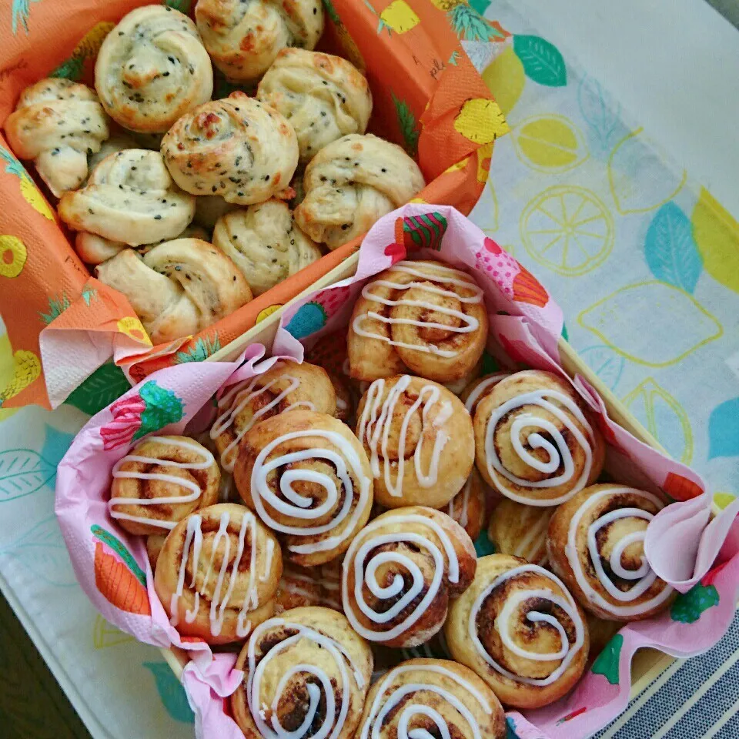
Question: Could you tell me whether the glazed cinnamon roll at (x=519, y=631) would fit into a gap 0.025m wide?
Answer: no

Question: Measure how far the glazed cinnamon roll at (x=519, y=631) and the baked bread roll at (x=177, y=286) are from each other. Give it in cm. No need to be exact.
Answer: 20cm

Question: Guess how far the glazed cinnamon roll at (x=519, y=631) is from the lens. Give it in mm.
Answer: 439mm

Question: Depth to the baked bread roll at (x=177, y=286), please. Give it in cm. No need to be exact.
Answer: 50cm

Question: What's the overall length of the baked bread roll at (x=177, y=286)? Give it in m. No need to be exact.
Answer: 0.06m

